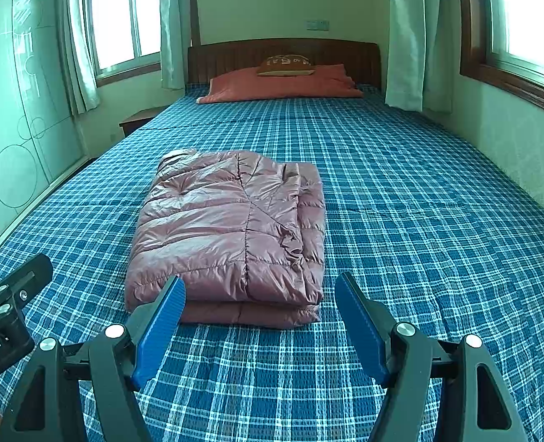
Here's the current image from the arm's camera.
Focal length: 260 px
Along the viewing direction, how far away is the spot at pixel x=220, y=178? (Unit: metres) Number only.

0.45

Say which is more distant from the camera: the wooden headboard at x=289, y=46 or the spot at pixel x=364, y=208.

wooden headboard at x=289, y=46

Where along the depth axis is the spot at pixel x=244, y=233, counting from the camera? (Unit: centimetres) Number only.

33

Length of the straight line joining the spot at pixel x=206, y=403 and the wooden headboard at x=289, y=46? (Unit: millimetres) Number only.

2059

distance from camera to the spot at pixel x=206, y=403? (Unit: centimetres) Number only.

23

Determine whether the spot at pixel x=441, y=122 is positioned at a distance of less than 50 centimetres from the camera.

no

